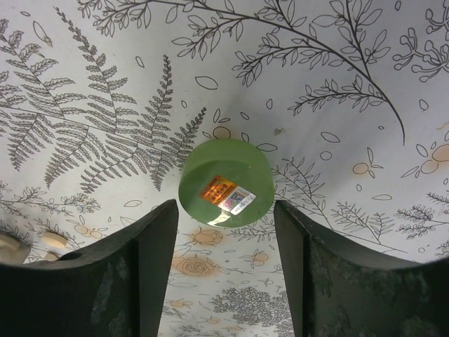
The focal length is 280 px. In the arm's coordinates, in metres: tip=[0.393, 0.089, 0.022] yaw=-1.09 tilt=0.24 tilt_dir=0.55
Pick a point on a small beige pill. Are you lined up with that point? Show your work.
Small beige pill: at (52, 239)
Going straight down, the gripper lands at: (224, 207)
Offset right in the image: about -0.121 m
Offset up in the image: about -0.045 m
Image right, in the arm's axes = (cos(yaw), sin(yaw)) = (cos(-1.09), sin(-1.09)) = (0.462, -0.887)
Image up, in the arm's axes = (-sin(yaw), cos(yaw)) = (0.887, 0.462)
Move = offset right * image right + offset up * image up = -0.121 * (0.462, -0.887) + (-0.045) * (0.887, 0.462) = (-0.096, 0.087) m
New position = tip + move = (0.393, 0.089) + (-0.096, 0.087) = (0.297, 0.176) m
Distance to move = sqrt((-0.096)^2 + 0.087^2) = 0.130 m
Lined up (within 0.02 m)? 0.130 >= 0.02, so no
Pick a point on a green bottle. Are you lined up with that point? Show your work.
Green bottle: at (226, 187)
Going straight down, the gripper lands at: (224, 207)
Offset right in the image: about 0.002 m
Offset up in the image: about 0.017 m
Image right, in the arm's axes = (cos(yaw), sin(yaw)) = (cos(-1.09), sin(-1.09)) = (0.462, -0.887)
Image up, in the arm's axes = (-sin(yaw), cos(yaw)) = (0.887, 0.462)
Move = offset right * image right + offset up * image up = 0.002 * (0.462, -0.887) + 0.017 * (0.887, 0.462) = (0.016, 0.006) m
New position = tip + move = (0.393, 0.089) + (0.016, 0.006) = (0.409, 0.095) m
Distance to move = sqrt(0.016^2 + 0.006^2) = 0.017 m
Lined up (within 0.02 m)? 0.017 < 0.02, so yes
